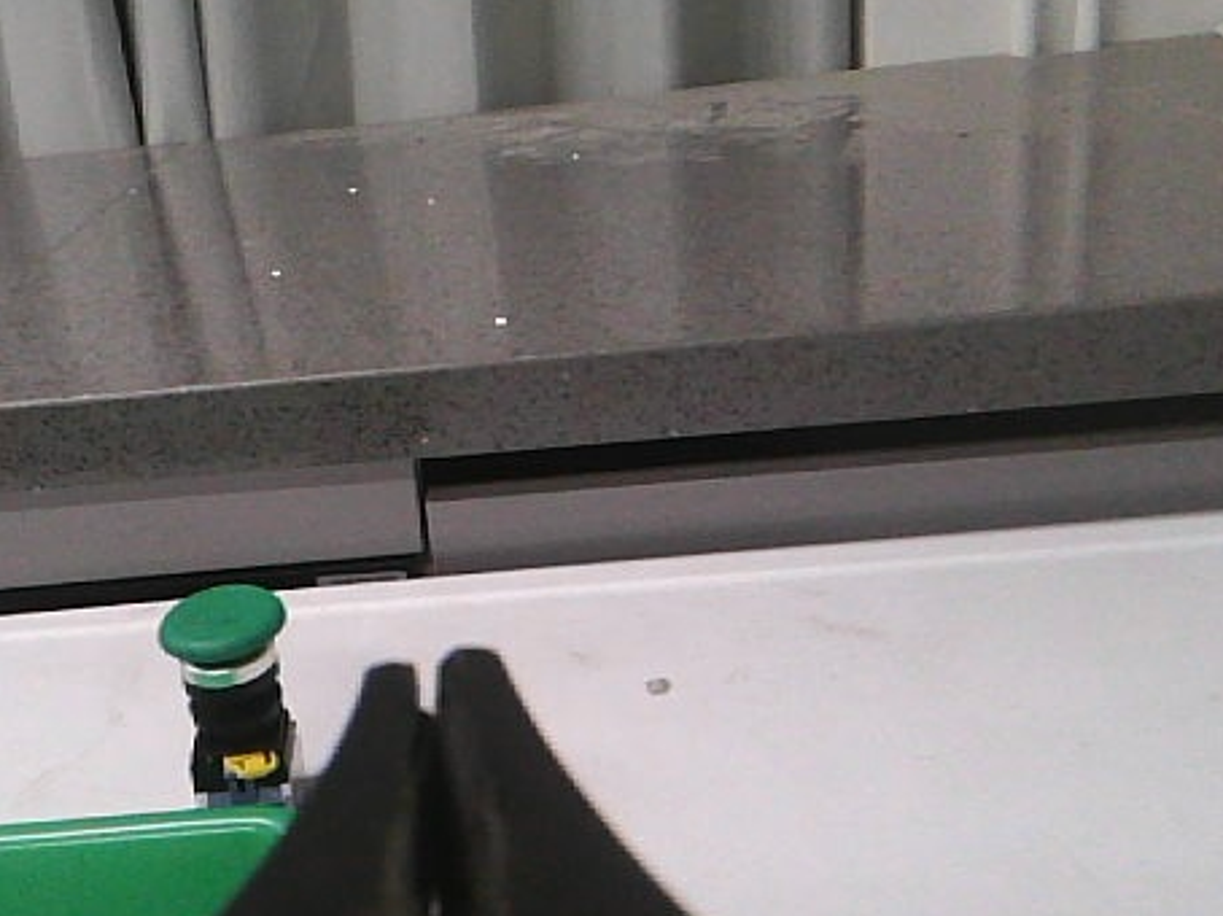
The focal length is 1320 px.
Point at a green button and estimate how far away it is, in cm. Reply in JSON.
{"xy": [222, 626], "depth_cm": 39.8}
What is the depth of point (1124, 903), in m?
0.36
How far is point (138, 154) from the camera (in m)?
1.08
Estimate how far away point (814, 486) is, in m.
0.55
